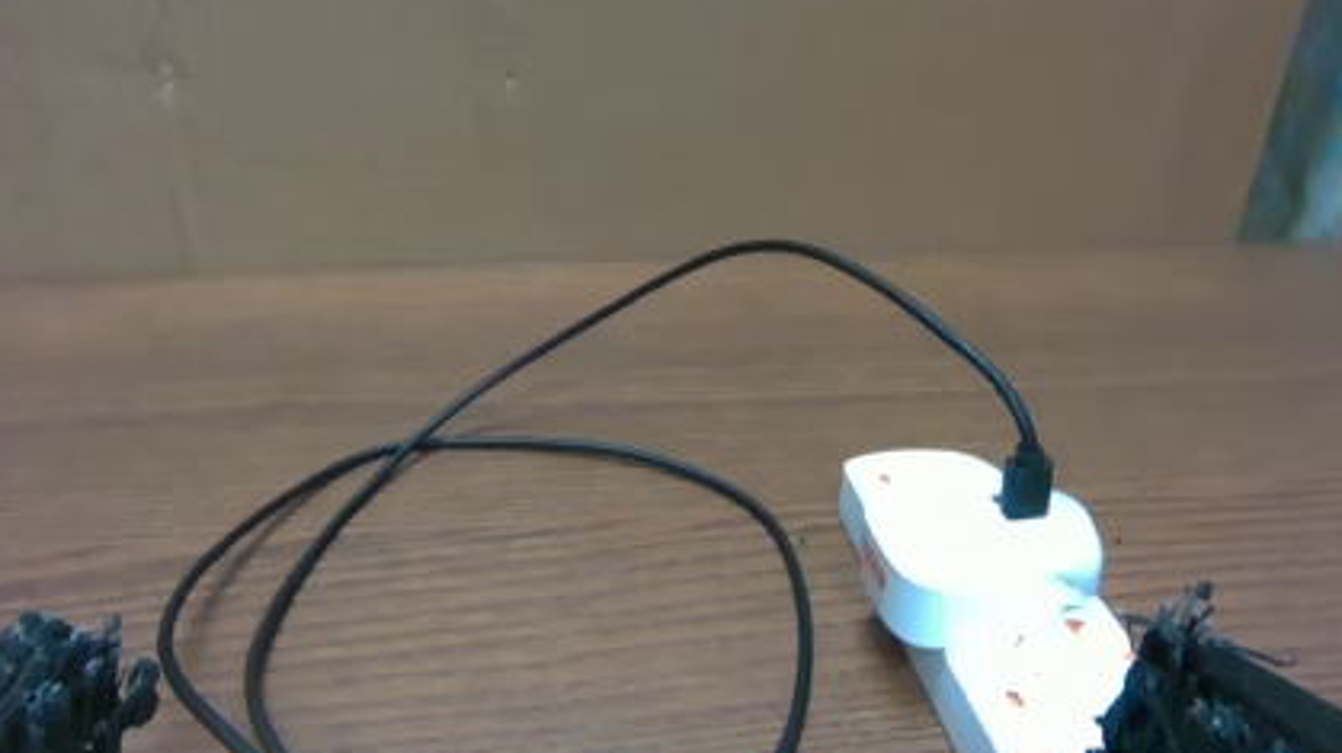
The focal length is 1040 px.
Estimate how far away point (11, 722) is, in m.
0.08
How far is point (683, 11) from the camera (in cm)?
58.8
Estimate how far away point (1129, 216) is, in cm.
66.7
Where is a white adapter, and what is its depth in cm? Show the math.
Location: (978, 578)
Edge pixels: (924, 685), (1116, 621)
Size in pixels = sqrt((1116 - 924)^2 + (685 - 621)^2) = 202 px
Real size ≈ 6.2 cm
Distance = focal length * real size / size in pixels = 1040 * 6.2 / 202 = 31.9 cm
